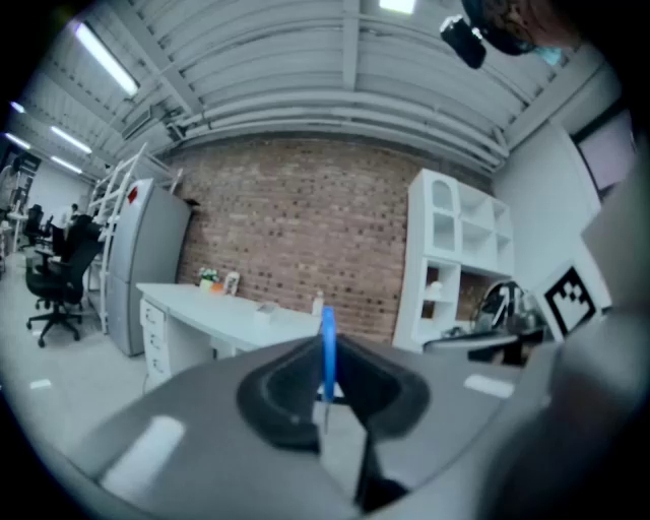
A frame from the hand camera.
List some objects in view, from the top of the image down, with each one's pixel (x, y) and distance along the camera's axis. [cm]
- white shelf unit: [455, 228], 85.5 cm
- potted plant: [208, 277], 111.9 cm
- white bottle: [318, 304], 104.4 cm
- white tissue box: [263, 315], 70.7 cm

